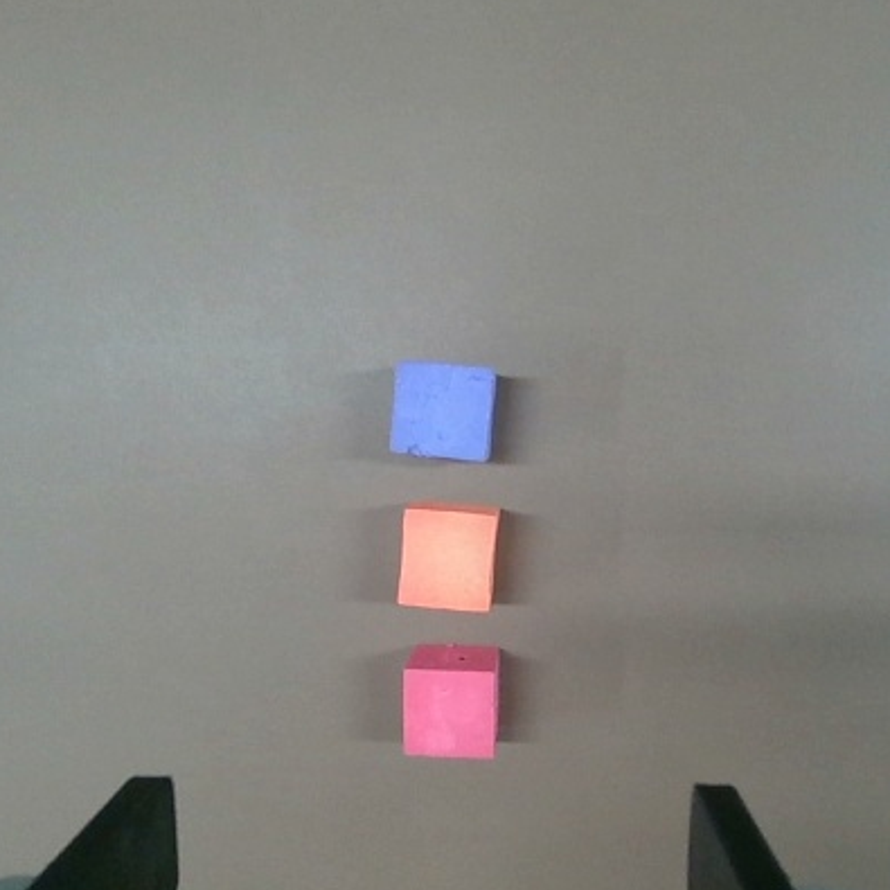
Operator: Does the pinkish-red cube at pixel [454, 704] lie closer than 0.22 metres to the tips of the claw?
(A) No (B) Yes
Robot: (A)
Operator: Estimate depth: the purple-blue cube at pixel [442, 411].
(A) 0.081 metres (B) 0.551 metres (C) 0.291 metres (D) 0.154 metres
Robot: (B)
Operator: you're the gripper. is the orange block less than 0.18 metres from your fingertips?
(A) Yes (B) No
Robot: (B)
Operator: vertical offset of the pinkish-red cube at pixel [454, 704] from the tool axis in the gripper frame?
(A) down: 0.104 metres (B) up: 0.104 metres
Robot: (A)
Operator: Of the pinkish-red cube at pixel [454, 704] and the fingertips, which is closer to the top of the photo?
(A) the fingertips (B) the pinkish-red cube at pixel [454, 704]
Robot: (B)
